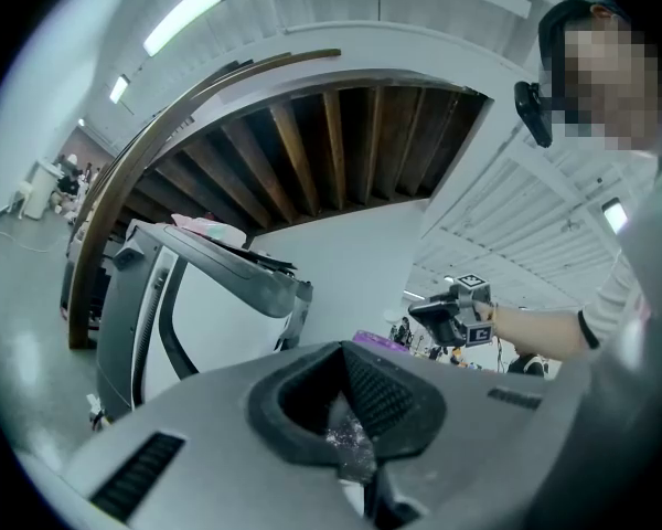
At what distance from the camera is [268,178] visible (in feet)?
3.732

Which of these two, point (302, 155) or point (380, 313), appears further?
point (380, 313)

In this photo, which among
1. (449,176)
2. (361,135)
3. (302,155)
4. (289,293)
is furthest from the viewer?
(449,176)

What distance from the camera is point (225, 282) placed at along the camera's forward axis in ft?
1.249

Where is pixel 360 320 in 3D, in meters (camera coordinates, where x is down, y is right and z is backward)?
(0.525, 0.271, -1.504)

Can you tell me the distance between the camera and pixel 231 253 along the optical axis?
1.577ft

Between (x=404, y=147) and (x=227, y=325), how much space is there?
1.439 meters

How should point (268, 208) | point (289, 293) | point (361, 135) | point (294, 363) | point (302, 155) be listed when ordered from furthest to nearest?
1. point (268, 208)
2. point (302, 155)
3. point (361, 135)
4. point (289, 293)
5. point (294, 363)

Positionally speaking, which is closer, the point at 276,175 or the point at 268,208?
the point at 276,175

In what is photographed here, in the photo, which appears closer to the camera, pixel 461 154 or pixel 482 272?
pixel 461 154

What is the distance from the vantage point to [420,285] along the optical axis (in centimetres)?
443.9

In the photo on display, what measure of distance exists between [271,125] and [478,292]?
112.8 cm

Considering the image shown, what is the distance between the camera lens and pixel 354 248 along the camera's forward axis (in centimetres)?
165.2

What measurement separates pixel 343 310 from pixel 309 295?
16.55 inches

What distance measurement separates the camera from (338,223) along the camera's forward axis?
67.92 inches

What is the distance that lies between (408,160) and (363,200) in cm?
58.3

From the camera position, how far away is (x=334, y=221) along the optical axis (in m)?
1.734

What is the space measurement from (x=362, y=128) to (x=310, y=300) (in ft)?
4.293

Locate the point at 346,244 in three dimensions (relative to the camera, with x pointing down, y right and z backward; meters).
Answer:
(-0.208, 0.162, -1.670)

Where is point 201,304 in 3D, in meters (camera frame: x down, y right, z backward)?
(0.099, -0.323, -0.353)

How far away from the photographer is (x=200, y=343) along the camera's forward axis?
341mm

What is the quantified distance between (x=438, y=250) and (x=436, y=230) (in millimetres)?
773

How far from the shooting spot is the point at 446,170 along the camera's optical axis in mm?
1267
